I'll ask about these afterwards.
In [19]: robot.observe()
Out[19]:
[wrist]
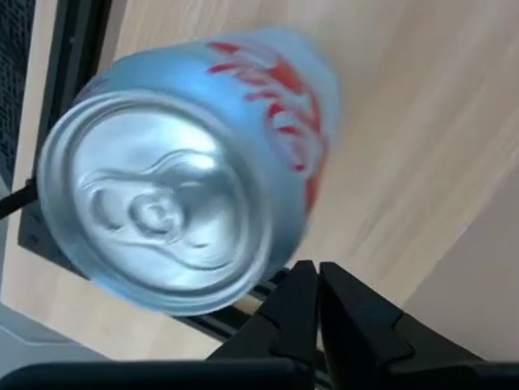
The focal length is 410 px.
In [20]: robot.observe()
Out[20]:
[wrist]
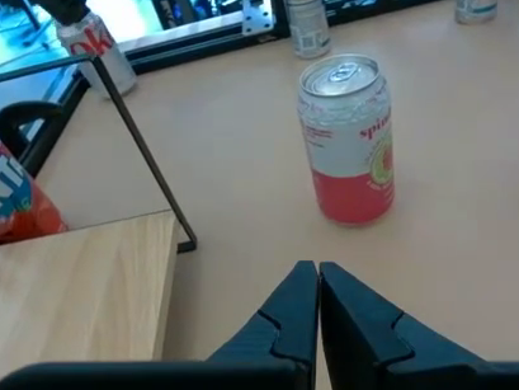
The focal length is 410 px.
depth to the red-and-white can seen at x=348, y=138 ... 28 centimeters
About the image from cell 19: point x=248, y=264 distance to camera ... 10 centimeters
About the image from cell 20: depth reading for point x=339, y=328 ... 8 centimeters
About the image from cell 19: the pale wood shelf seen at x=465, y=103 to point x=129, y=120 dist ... 13 centimeters
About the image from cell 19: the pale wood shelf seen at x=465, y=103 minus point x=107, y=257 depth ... 5 centimeters
